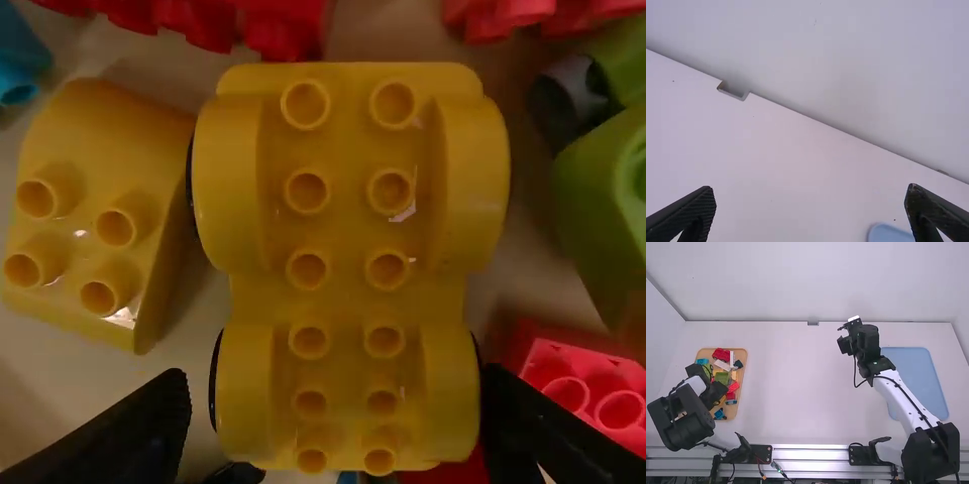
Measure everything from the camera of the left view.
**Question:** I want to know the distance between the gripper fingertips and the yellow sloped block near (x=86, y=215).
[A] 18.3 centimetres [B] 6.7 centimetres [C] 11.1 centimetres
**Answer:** [B]

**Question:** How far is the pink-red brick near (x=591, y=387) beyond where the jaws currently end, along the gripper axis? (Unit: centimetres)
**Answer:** 0.6 centimetres.

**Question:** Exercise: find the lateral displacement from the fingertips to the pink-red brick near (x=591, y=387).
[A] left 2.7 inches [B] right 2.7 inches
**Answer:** [B]

